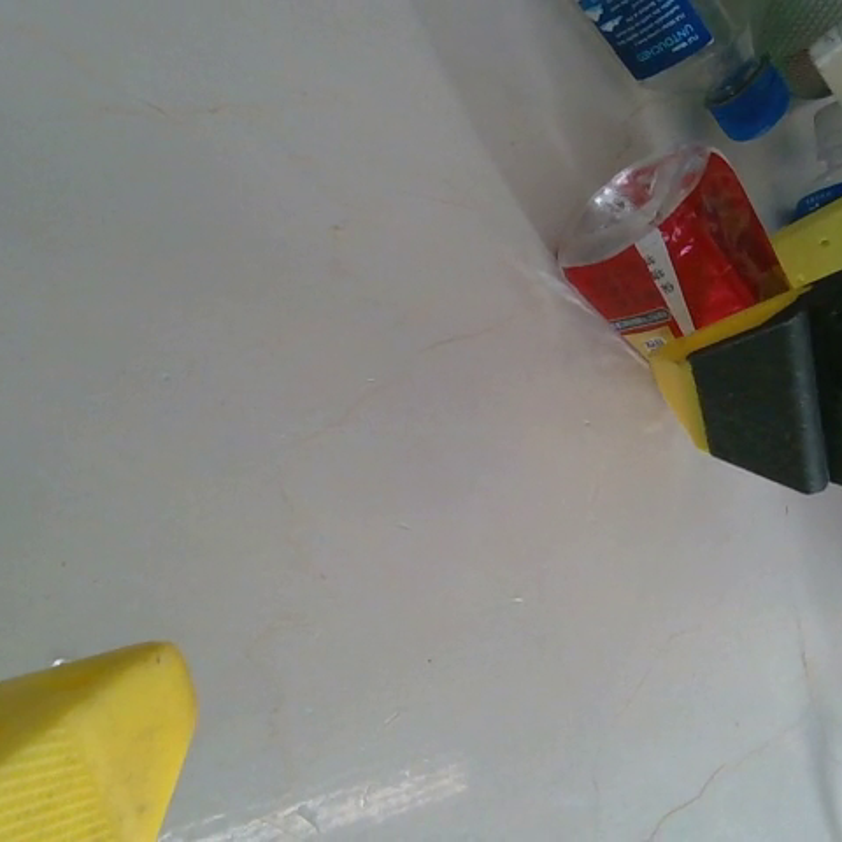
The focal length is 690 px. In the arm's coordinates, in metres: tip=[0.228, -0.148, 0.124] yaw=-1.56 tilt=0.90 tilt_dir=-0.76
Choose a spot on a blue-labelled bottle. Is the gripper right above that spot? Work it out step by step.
Blue-labelled bottle: pixel (655, 27)
Spot straight below the gripper: (256, 607)
Error right in the image ≈ 0.126 m
Error up in the image ≈ 0.205 m
Image right, in the arm's axes = (cos(yaw), sin(yaw)) = (cos(-1.56), sin(-1.56)) = (0.011, -1.000)
Image up, in the arm's axes = (-sin(yaw), cos(yaw)) = (1.000, 0.011)
Move = error right · image right + error up · image up = 0.126 · (0.011, -1.000) + 0.205 · (1.000, 0.011) = (0.206, -0.124) m
Goal = tip + move = (0.228, -0.148) + (0.206, -0.124) = (0.434, -0.272) m
Length of the move = √(0.206² + (-0.124)²) = 0.240 m
Lined up (within 0.02 m)? 0.240 ≥ 0.02, so no
